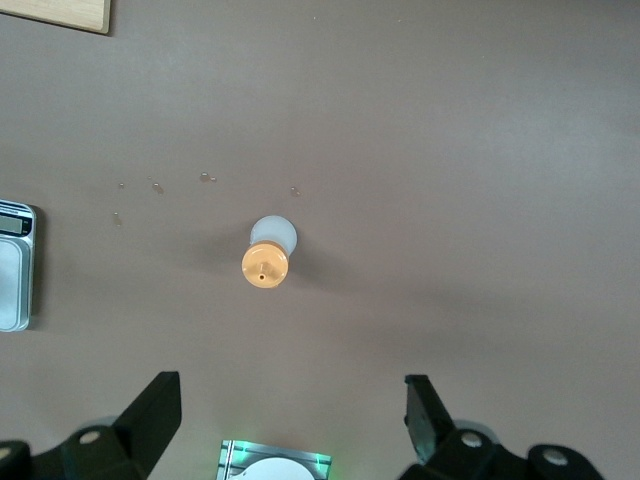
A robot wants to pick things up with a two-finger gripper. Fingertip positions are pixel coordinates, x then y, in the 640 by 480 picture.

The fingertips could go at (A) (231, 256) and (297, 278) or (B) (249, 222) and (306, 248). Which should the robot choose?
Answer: A

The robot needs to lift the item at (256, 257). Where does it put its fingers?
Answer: [[238, 248], [295, 272]]

